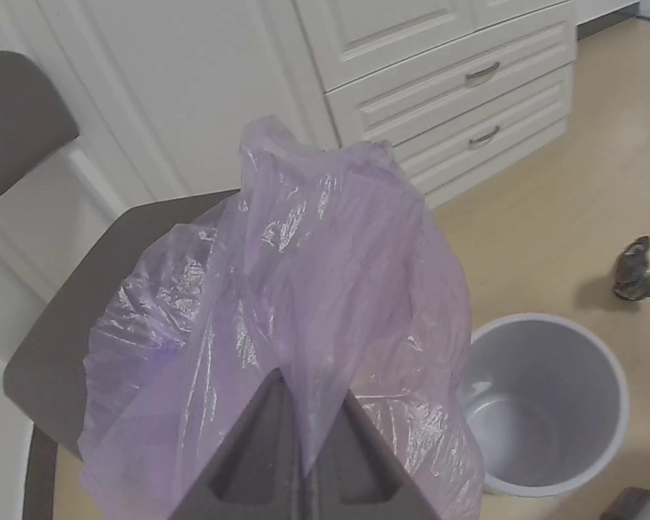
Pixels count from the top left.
> Which is at less depth: the spot at pixel (409,116) or the spot at pixel (28,124)?
The spot at pixel (28,124) is nearer the lens.
> What distance separates the spot at pixel (33,275) from the camera?
25.0 in or so.
> Say the depth of the spot at pixel (528,454).
Maybe 19.8 in.
